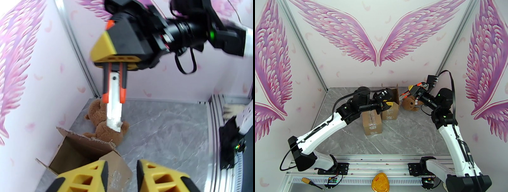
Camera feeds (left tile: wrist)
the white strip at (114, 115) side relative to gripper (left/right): left
